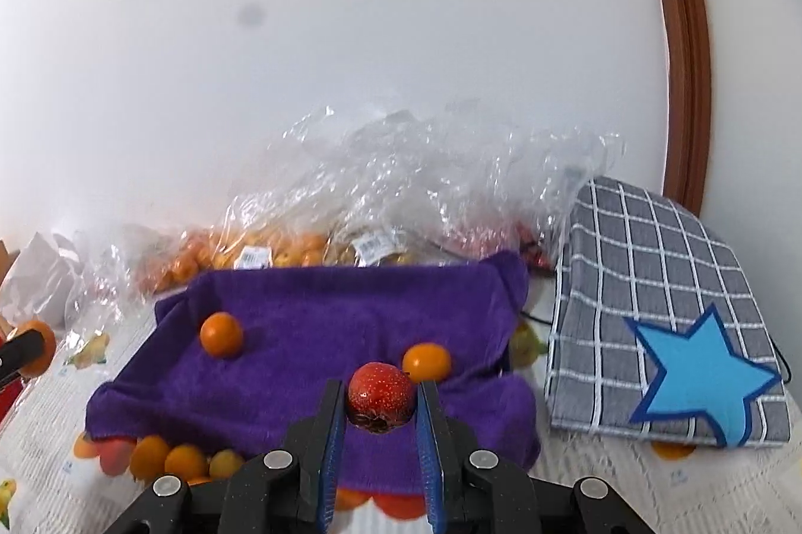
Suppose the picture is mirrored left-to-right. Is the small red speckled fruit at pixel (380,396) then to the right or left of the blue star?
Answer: Right
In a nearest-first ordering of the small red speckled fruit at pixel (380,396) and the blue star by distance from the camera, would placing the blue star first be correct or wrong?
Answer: Wrong
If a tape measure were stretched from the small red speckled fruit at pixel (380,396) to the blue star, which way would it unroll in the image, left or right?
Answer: Right
